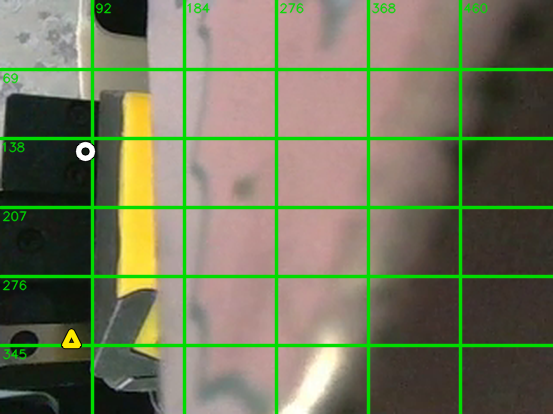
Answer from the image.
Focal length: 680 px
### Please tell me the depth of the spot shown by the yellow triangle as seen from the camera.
About 5.7 inches.

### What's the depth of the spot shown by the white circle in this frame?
About 5.8 inches.

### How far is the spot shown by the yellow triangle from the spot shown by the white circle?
About 1.5 inches.

